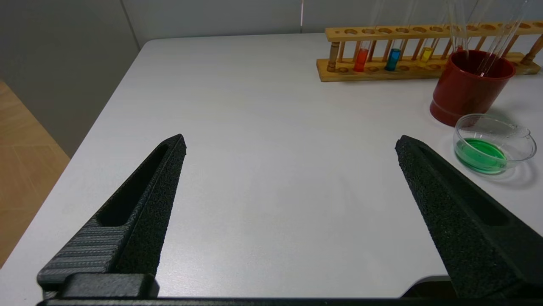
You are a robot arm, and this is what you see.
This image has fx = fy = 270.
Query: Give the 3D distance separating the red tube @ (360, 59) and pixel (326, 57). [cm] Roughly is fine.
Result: Approx. 10 centimeters.
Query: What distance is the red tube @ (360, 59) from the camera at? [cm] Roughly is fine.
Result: Approx. 53 centimeters.
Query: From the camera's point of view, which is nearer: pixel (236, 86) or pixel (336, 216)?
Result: Pixel (336, 216).
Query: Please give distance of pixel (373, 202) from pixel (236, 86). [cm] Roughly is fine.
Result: Approx. 34 centimeters.
